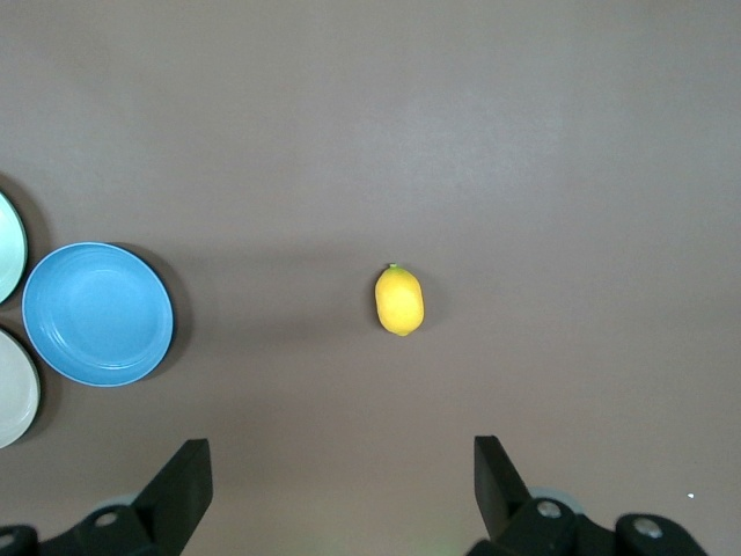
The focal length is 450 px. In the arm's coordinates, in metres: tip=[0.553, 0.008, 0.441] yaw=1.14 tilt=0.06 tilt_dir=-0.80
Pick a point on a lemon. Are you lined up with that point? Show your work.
Lemon: at (400, 306)
Where the gripper would land: (369, 266)
Error right in the picture ~ 0.038 m
Error up in the picture ~ -0.040 m
Picture right, in the arm's axes = (cos(yaw), sin(yaw)) = (cos(1.14), sin(1.14)) = (0.418, 0.909)
Picture up, in the arm's axes = (-sin(yaw), cos(yaw)) = (-0.909, 0.418)
Move = error right * picture right + error up * picture up = 0.038 * (0.418, 0.909) + (-0.040) * (-0.909, 0.418) = (0.052, 0.018) m
Target = tip + move = (0.553, 0.008) + (0.052, 0.018) = (0.605, 0.026) m
Length of the move = sqrt(0.052**2 + 0.018**2) = 0.055 m
Lined up (within 0.02 m)? 0.055 >= 0.02, so no
